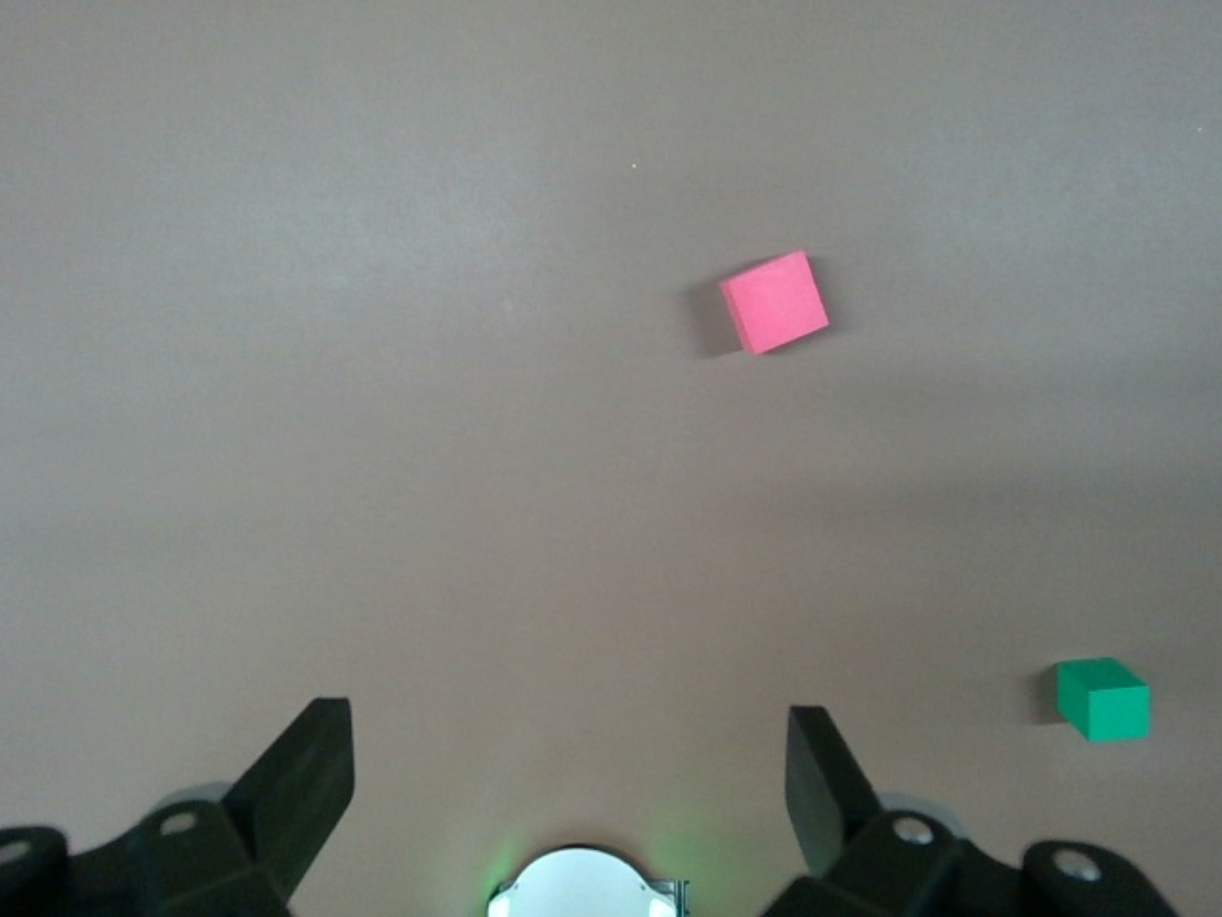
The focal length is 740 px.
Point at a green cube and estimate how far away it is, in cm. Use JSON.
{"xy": [1100, 696], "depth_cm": 61.9}
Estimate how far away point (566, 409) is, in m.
0.631
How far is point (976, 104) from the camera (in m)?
0.563
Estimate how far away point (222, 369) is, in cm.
63.5
